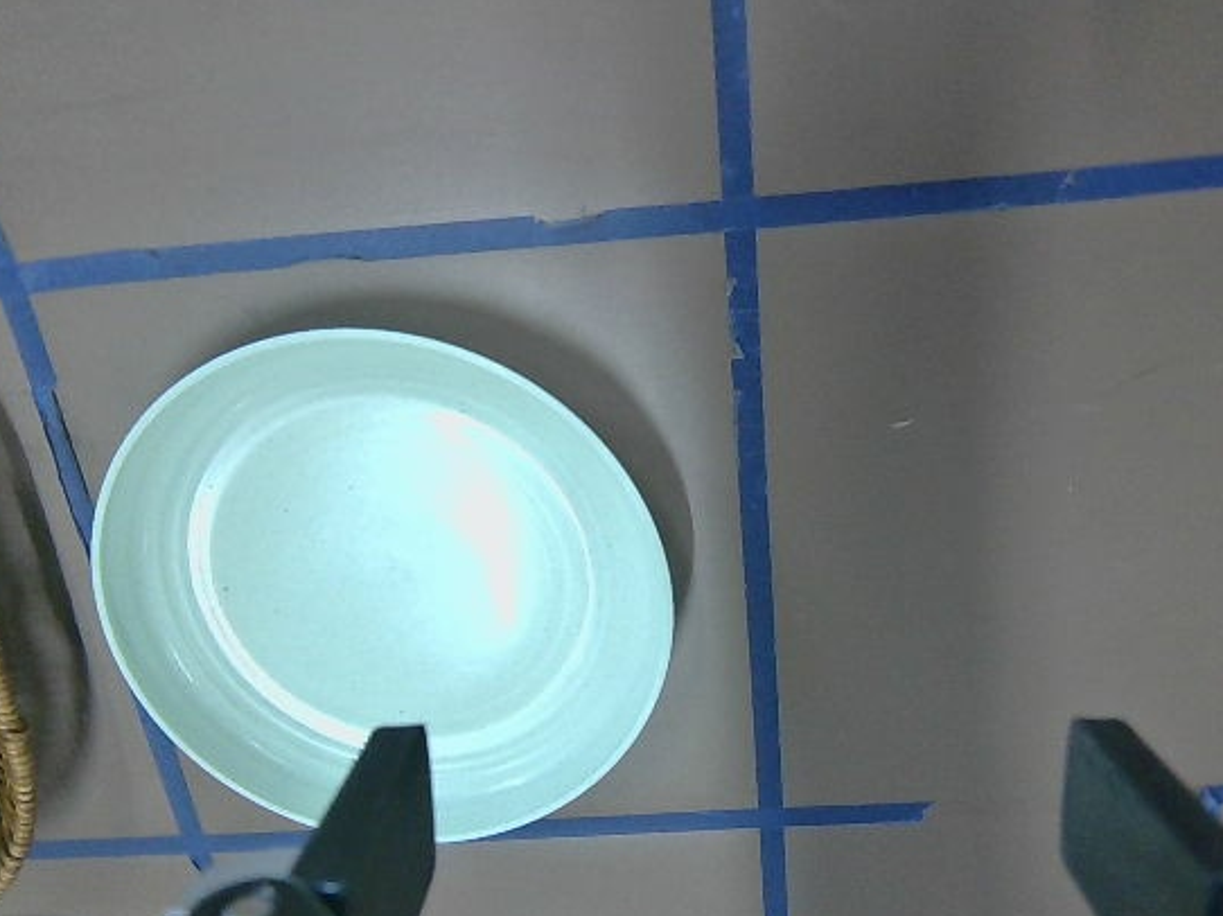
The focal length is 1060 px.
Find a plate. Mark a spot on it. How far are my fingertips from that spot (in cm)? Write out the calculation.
Where the fingertips would meet: pixel (745, 747), depth: about 15.9 cm
Plate: pixel (359, 529), depth: about 36.6 cm
Forward = object depth - fingertip depth = 36.6 - 15.9 = 20.7 cm
Right of the fingertips: about -11.9 cm
Down from the fingertips: about -2.6 cm
Straight-line distance = sqrt(forward^2 + right^2 + down^2) = sqrt(20.7^2 + (-11.9)^2 + (-2.6)^2) = 24.0 cm
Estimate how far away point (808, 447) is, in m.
0.354
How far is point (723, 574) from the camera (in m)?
0.374
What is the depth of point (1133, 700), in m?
0.390
